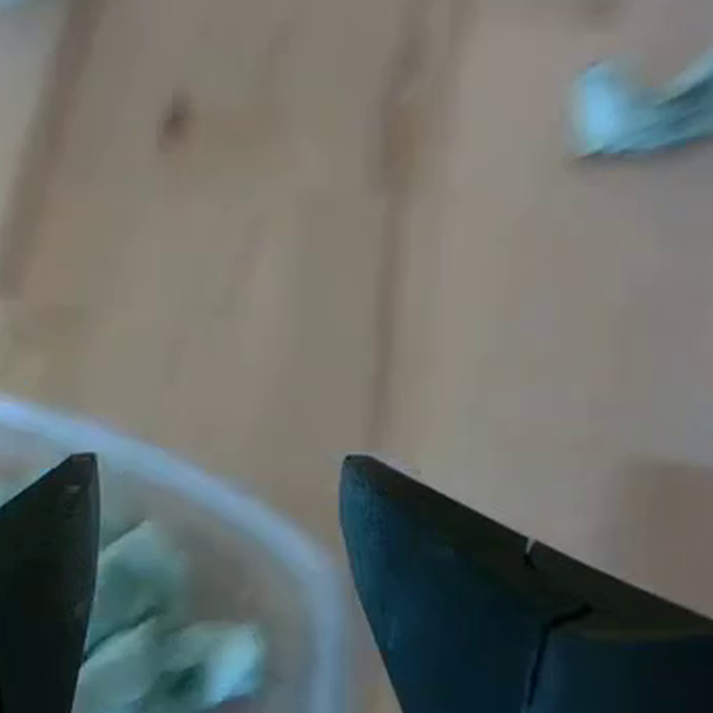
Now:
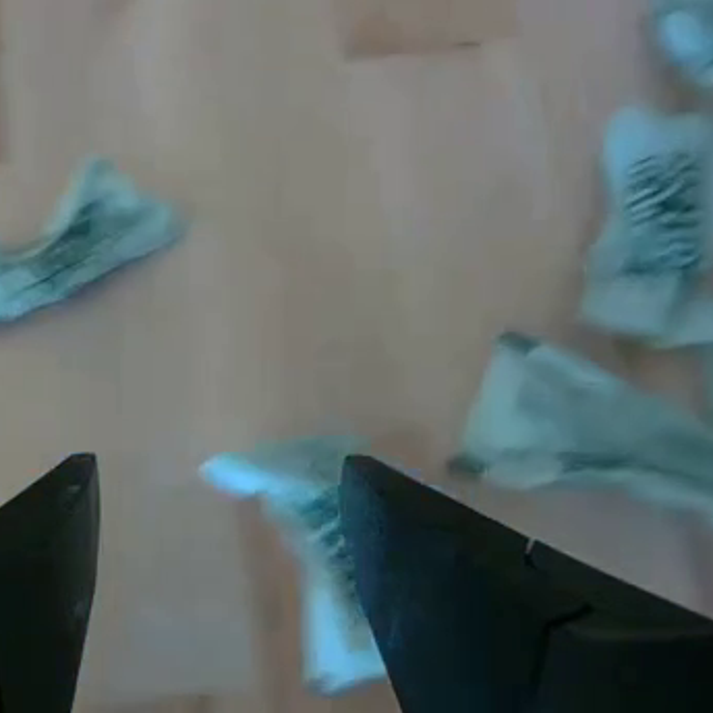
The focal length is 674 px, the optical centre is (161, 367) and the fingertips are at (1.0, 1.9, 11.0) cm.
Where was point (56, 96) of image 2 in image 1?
out of view
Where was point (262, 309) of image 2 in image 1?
out of view
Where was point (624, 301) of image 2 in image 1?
out of view
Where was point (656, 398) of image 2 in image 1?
out of view
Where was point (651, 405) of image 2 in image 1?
out of view
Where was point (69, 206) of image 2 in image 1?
[704, 67]
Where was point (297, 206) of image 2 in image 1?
out of view
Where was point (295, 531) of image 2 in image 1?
out of view
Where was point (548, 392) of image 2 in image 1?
out of view
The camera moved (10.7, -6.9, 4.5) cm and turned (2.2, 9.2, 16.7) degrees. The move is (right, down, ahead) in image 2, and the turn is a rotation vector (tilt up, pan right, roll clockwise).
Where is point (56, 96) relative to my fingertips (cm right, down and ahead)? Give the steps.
Match in image 1: out of view, so can't triangulate
Depth: about 17.4 cm
Right of the camera = (x - centre x) * depth / focal length = (56 - 161) * 17.4 / 674 = -2.7 cm
Down from the camera = (y - centre y) * depth / focal length = (96 - 367) * 17.4 / 674 = -7.0 cm
From the fingertips = (right, down, depth) - fingertips = (-2.7, -7.0, 17.4) - (1.0, 1.9, 11.0) = (-3.7, -8.9, 6.4) cm
If I closed now, would that point be between the fingertips? no
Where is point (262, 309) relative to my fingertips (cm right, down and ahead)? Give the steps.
Match in image 1: out of view, so can't triangulate
Depth: about 15.3 cm
Right of the camera = (x - centre x) * depth / focal length = (262 - 161) * 15.3 / 674 = 2.3 cm
Down from the camera = (y - centre y) * depth / focal length = (309 - 367) * 15.3 / 674 = -1.3 cm
From the fingertips = (right, down, depth) - fingertips = (2.3, -1.3, 15.3) - (1.0, 1.9, 11.0) = (1.3, -3.2, 4.3) cm
If I closed now, would that point be between the fingertips? no
